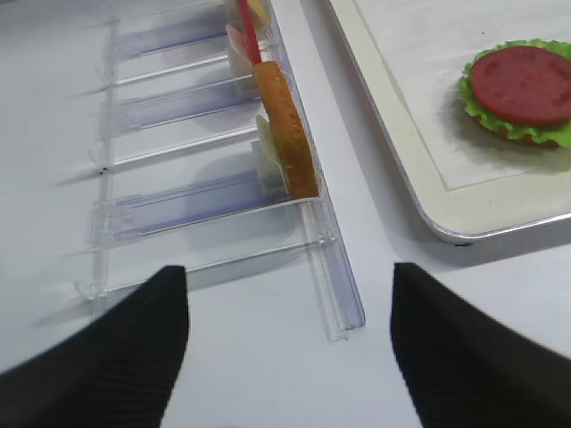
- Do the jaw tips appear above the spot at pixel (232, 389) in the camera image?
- yes
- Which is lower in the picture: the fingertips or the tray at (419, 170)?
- the fingertips
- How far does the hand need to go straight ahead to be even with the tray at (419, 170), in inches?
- 8.4 inches
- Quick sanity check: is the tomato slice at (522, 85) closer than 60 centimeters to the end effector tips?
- yes
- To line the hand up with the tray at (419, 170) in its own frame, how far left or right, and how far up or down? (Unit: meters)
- right 0.102 meters; down 0.035 meters
